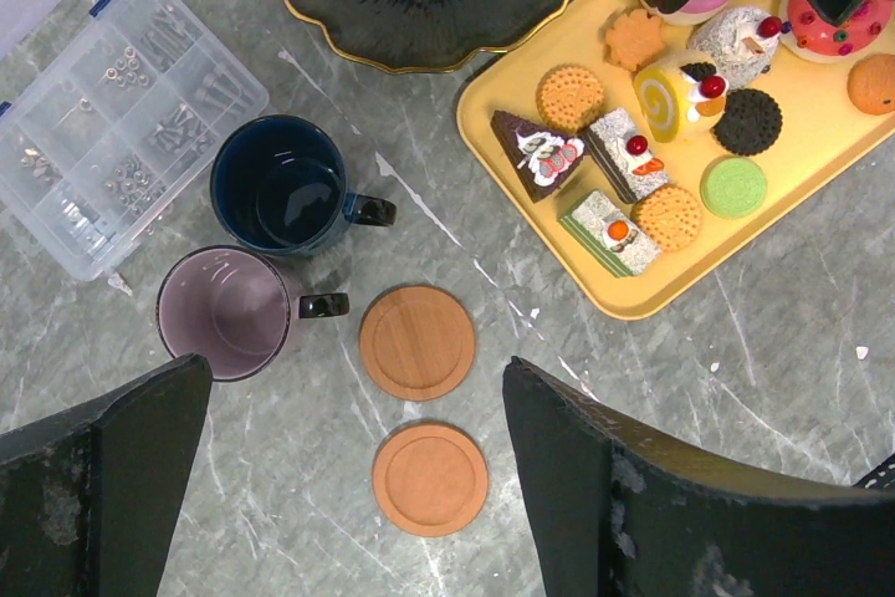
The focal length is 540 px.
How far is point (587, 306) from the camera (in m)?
0.41
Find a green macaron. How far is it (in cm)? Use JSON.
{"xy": [734, 180], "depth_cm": 39.6}
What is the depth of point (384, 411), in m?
0.43
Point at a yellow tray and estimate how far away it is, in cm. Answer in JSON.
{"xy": [832, 133], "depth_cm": 39.7}
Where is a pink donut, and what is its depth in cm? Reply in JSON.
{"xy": [821, 42], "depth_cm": 37.4}
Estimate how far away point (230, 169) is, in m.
0.36
